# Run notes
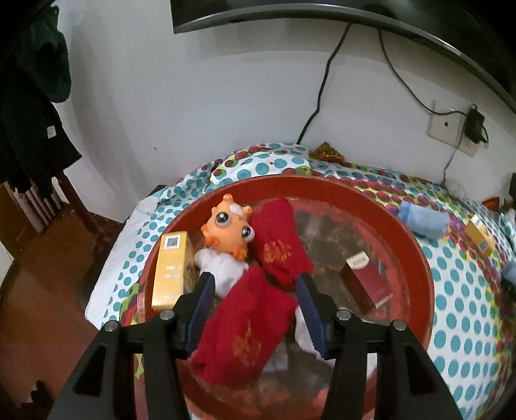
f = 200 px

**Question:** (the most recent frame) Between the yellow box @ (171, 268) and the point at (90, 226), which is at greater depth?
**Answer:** point at (90, 226)

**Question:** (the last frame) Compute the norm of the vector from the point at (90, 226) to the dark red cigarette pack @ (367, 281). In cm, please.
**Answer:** 110.2

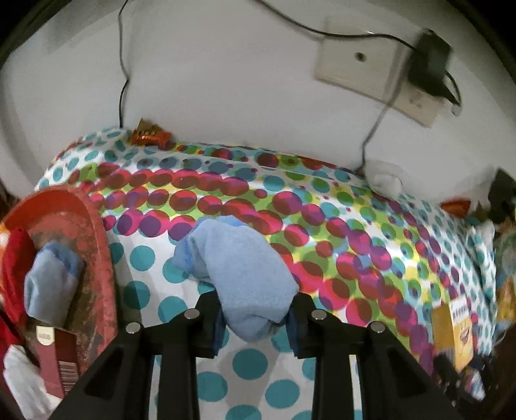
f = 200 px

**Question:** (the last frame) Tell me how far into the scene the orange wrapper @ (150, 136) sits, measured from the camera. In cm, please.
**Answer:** 24.3

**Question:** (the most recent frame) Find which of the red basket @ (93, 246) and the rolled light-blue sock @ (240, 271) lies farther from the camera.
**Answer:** red basket

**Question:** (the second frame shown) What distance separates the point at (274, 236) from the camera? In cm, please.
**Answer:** 18.0

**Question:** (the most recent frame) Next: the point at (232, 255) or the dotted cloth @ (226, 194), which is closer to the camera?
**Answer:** point at (232, 255)

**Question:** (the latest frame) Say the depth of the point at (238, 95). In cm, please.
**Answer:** 20.5

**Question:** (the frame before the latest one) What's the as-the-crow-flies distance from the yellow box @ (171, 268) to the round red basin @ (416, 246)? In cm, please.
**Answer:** 28.0

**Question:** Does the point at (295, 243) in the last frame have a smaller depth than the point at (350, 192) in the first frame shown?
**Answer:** Yes

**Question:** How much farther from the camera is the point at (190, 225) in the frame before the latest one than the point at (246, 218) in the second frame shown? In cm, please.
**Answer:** 7.0

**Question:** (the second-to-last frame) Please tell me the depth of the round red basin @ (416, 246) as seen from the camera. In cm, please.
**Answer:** 18.3

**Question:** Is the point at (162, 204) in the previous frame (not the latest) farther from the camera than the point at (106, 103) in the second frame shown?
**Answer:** Yes

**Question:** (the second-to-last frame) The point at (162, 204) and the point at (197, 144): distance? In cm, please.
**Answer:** 21.8

